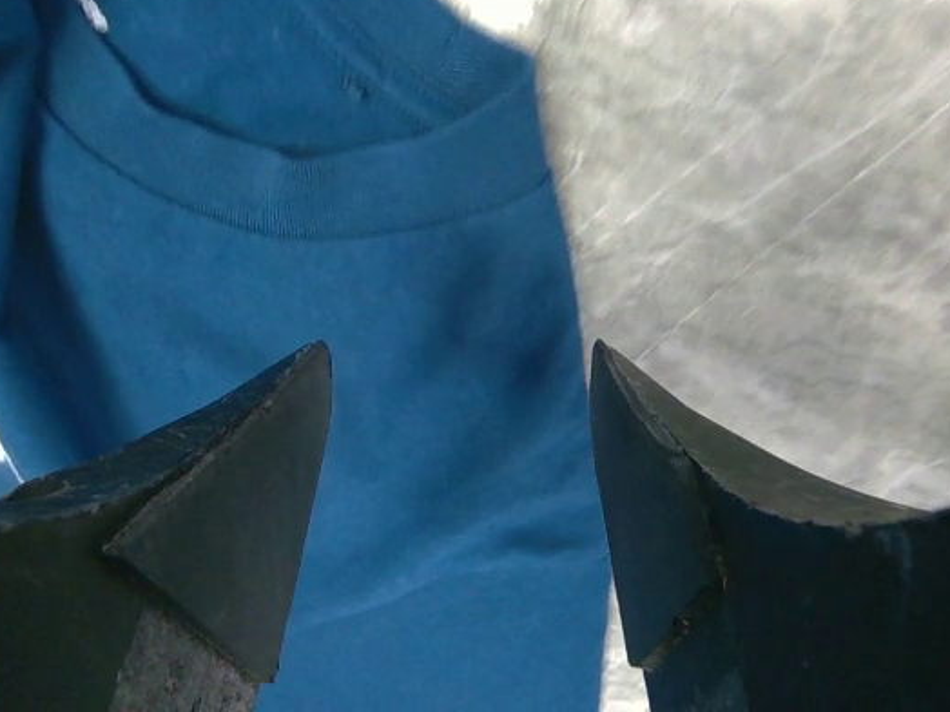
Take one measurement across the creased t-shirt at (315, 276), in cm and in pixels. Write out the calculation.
Actual size ≈ 14.2 cm
Opposite edges: (9, 279), (569, 274)
Apparent size = sqrt((569 - 9)^2 + (279 - 274)^2) = 560 px
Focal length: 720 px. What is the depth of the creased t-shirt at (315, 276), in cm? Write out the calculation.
Depth = focal length * actual size / apparent size = 720 * 14.2 / 560 = 18.3 cm
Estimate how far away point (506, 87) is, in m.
0.167
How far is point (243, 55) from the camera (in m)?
0.164
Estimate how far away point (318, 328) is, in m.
0.192
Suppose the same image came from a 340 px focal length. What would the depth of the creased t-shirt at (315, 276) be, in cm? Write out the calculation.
Depth = focal length * actual size / apparent size = 340 * 14.2 / 560 = 8.6 cm
